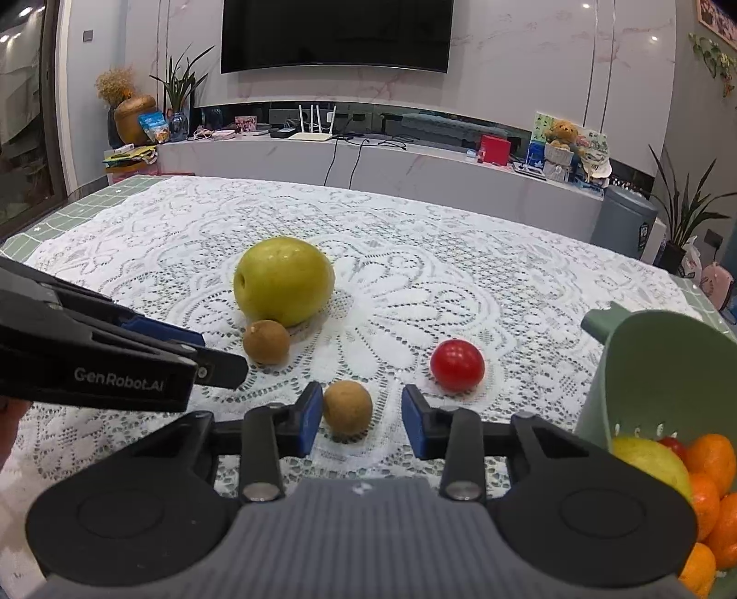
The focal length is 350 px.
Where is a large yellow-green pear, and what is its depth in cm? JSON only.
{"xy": [284, 280], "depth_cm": 19.8}
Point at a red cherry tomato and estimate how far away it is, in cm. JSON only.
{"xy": [457, 365], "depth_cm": 18.5}
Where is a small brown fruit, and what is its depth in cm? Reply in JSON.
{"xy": [266, 341], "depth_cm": 19.1}
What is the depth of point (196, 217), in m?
0.389
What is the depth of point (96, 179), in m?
1.886
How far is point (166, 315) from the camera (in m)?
0.233
